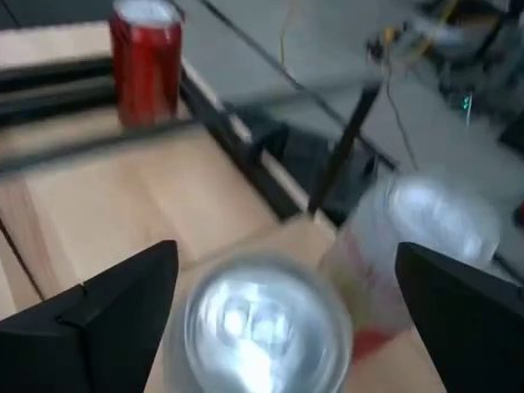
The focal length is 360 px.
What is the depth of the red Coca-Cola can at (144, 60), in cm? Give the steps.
Physical span: about 6.3 cm
Edge pixels: (113, 60), (181, 60)
Span in pixels = 181 - 113 = 68 px
Depth = focal length * physical span / span in pixels = 360 * 6.3 / 68 = 33.4 cm
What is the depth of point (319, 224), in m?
0.31
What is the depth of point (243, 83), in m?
2.04
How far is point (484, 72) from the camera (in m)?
2.59
